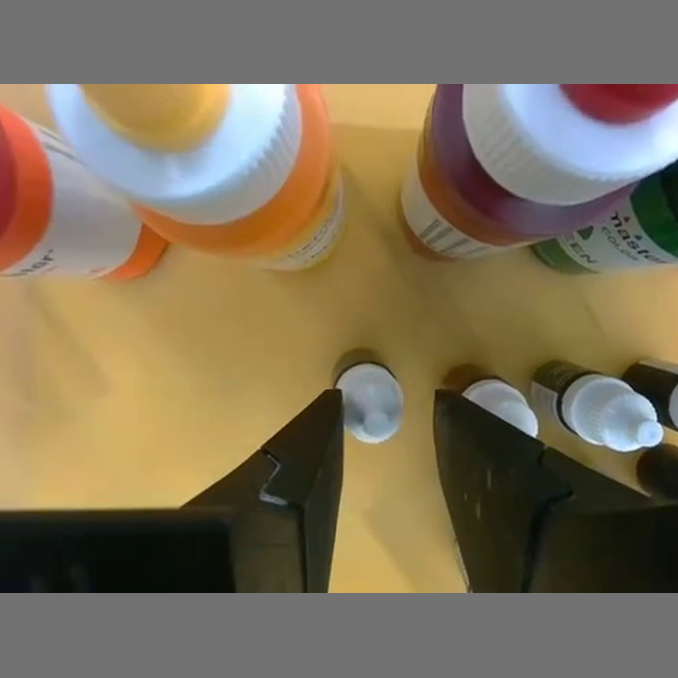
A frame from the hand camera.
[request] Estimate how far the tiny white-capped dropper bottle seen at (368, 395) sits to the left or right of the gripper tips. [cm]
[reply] left: 0.7
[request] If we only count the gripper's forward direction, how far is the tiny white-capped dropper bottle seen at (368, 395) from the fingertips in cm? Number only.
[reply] 1.3
